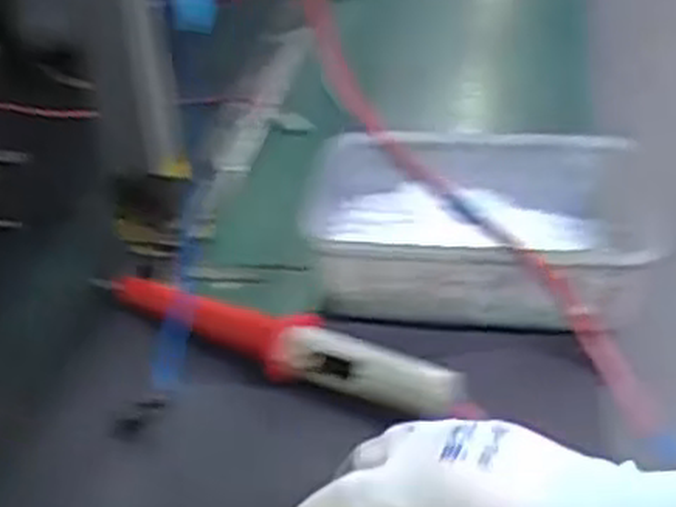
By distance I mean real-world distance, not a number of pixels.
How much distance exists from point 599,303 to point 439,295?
0.10 m

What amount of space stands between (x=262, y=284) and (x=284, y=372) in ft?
0.44

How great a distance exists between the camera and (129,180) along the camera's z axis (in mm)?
666

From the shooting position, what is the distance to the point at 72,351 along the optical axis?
2.106 feet

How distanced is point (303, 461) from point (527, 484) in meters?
0.21

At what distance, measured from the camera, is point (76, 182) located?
81.9 cm

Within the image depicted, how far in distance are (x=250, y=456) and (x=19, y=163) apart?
426mm

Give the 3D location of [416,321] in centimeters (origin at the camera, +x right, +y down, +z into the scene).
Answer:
(5.2, 4.6, 64.6)

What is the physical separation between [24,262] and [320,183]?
0.24 m

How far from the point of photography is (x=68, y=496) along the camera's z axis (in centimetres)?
54.7

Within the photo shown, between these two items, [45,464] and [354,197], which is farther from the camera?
[354,197]

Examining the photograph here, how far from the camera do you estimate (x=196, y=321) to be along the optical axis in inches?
24.98

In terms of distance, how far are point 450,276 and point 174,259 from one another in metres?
0.21

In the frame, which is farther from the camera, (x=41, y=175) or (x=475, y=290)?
(x=41, y=175)

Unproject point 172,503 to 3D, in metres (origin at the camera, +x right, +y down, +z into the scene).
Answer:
(-0.092, 0.139, 0.524)

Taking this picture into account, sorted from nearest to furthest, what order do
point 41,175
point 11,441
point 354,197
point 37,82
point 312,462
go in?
point 312,462, point 11,441, point 354,197, point 41,175, point 37,82

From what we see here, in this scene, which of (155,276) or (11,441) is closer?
(11,441)

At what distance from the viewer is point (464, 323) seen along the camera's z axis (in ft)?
2.10

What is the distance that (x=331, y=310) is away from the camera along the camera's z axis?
655 mm

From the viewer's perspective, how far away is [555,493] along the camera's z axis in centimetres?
35.3

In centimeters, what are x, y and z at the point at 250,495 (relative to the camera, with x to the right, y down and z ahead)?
(-4.8, 13.4, 52.3)

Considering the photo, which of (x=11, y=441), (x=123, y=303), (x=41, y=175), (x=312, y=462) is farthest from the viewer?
(x=41, y=175)

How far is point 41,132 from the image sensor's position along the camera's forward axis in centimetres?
89.0
